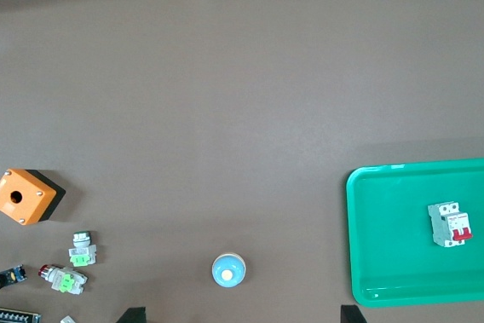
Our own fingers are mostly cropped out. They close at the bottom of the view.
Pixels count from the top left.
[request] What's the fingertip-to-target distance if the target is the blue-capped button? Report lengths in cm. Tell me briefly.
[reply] It's 44.7 cm.
